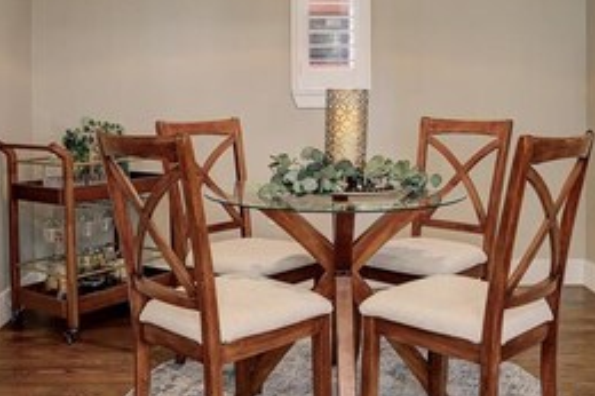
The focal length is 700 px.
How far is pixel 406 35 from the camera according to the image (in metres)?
3.65

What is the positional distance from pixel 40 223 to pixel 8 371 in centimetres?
94

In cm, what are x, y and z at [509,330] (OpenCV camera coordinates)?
(57, 34, 191)

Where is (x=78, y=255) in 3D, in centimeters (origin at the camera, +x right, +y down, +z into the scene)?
(-101, 25, 334)

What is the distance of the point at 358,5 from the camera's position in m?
3.60

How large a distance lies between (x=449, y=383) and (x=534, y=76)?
1.84 metres

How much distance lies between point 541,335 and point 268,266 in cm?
93

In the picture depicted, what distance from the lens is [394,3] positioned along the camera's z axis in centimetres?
362

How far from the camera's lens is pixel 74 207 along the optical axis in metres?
2.96

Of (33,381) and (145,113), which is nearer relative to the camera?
(33,381)

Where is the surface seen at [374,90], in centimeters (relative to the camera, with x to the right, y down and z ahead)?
(42, -59, 369)

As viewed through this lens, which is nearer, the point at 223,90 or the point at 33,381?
the point at 33,381

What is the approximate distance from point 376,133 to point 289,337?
189 cm

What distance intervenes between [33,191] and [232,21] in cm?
132

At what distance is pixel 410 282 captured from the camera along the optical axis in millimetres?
2301

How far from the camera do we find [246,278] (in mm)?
2296

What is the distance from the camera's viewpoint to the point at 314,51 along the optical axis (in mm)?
3638

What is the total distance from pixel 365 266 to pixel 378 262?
6 cm

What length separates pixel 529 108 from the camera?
3704 mm

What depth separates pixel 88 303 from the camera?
10.2ft
